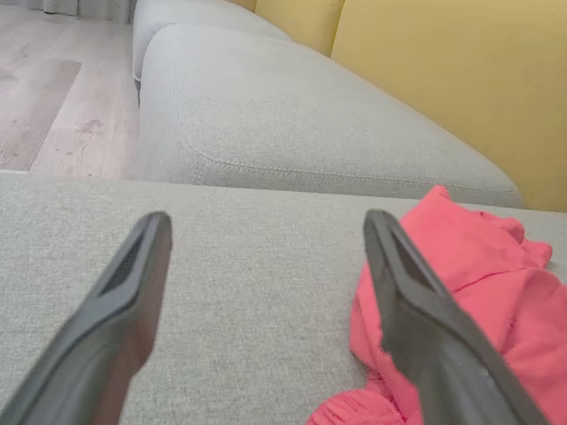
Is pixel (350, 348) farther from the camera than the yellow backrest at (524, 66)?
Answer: nope
